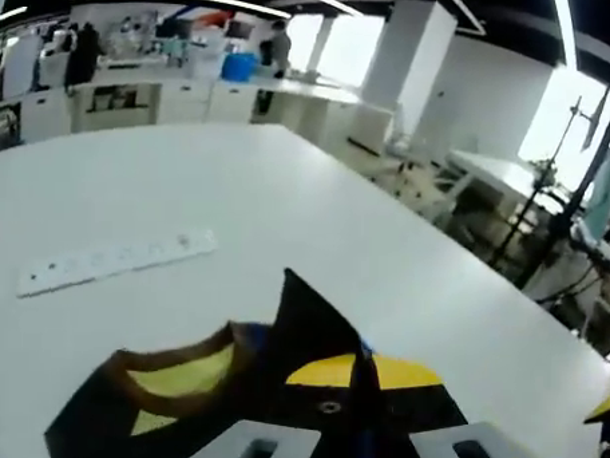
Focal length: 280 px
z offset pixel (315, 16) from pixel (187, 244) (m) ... 4.72
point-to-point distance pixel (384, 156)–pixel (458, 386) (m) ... 3.42
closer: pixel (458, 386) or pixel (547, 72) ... pixel (458, 386)
